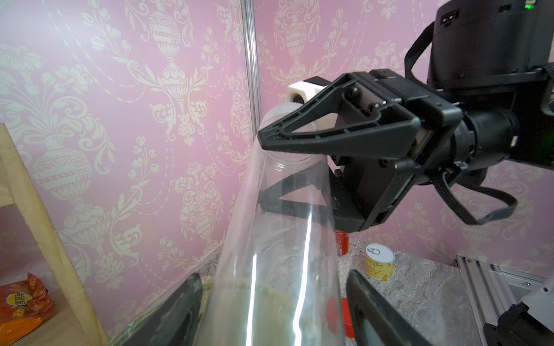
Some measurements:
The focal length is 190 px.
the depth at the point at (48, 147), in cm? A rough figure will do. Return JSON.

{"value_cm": 37}

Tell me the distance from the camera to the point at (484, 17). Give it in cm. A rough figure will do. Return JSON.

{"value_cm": 13}

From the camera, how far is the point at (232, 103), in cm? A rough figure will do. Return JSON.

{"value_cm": 75}

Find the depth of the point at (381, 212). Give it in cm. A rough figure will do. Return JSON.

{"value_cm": 16}

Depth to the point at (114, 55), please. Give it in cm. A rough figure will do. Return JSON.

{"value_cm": 44}

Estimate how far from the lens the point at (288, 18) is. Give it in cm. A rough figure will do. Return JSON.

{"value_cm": 67}

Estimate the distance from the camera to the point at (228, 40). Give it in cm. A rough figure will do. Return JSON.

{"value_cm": 69}

